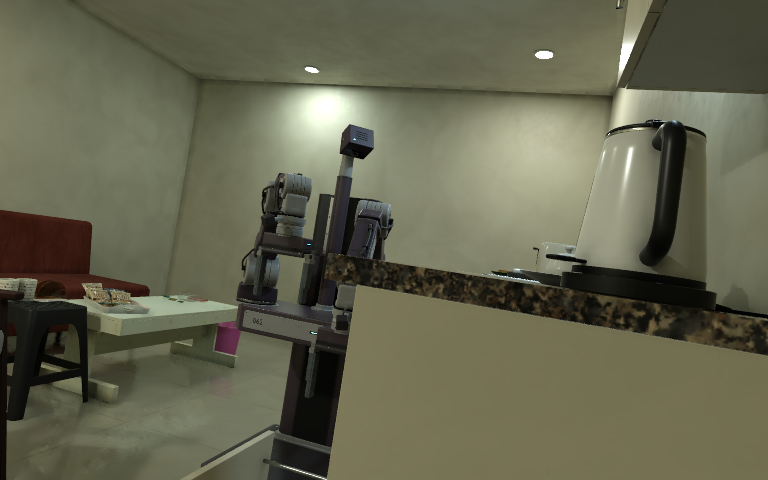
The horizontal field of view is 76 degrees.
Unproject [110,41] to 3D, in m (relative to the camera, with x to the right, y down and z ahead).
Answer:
(-2.301, -1.670, 4.141)

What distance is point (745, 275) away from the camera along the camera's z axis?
981 mm

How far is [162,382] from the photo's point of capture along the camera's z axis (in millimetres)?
2876

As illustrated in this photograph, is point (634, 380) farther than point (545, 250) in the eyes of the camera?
No

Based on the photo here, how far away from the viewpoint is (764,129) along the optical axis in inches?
38.91

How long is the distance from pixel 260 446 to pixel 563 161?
359.0 cm

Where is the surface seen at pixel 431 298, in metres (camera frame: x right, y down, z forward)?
(0.051, 0.062, 0.525)

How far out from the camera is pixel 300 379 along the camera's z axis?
66.69 inches

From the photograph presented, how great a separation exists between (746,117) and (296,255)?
1.06 meters

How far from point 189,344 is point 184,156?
237.4cm

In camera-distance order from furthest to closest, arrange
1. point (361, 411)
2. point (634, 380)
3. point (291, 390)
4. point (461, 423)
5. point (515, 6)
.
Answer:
point (515, 6), point (291, 390), point (361, 411), point (461, 423), point (634, 380)

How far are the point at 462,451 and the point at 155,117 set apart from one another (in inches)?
196.02

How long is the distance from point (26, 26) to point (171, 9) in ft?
3.25

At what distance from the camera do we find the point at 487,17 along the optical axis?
308.4 cm

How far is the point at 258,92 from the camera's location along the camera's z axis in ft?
16.42

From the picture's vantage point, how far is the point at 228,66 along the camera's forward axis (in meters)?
4.71

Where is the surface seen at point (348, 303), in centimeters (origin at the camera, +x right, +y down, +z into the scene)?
(-7.4, 13.3, 103.2)

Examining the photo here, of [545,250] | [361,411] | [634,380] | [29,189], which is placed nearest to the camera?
[634,380]

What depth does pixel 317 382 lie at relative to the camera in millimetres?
1676

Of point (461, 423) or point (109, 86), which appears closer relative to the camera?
point (461, 423)

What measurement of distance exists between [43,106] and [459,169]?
3.30 metres

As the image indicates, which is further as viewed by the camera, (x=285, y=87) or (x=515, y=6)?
(x=285, y=87)

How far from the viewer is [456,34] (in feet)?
11.05
